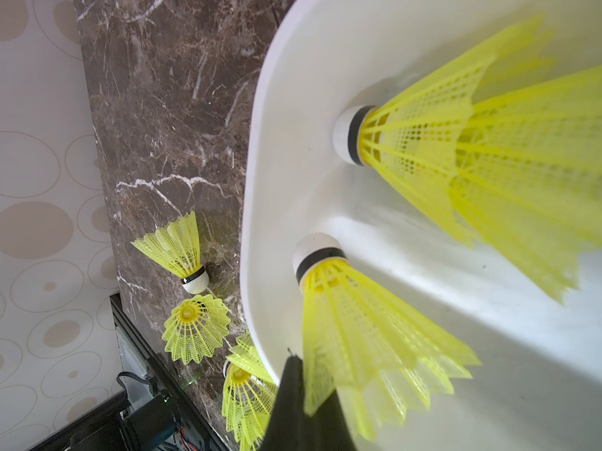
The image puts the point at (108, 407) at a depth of 0.671 m.
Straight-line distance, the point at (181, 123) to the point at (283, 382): 0.261 m.
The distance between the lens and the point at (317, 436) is 0.061 m.
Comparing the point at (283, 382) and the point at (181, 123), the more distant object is the point at (181, 123).
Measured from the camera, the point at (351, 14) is 0.082 m away.
